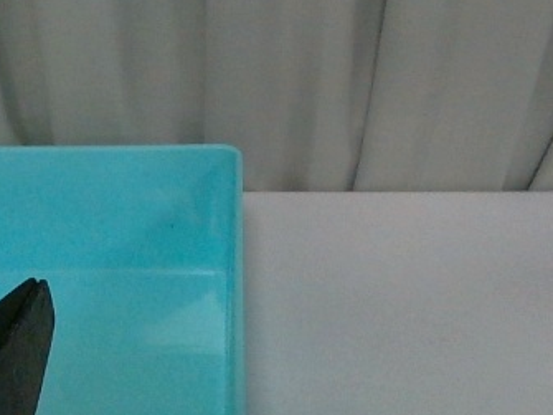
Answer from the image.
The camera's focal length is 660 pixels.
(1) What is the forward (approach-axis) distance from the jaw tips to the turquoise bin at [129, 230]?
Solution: 290mm
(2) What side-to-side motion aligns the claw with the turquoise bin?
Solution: left 91mm
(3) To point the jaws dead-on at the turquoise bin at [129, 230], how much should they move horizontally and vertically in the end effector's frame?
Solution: left 91mm, down 211mm
